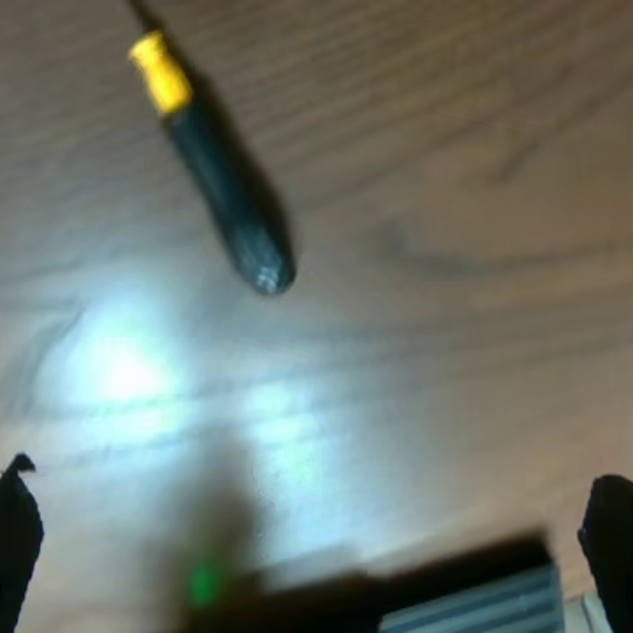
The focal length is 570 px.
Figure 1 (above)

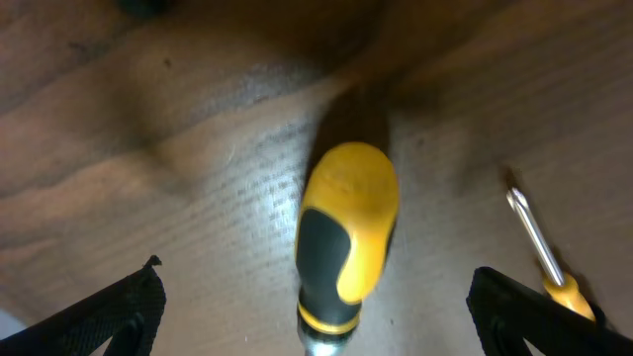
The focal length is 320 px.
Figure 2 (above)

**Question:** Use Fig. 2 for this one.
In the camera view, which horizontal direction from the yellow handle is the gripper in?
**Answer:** left

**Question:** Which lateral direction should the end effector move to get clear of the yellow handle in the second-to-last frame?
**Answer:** right

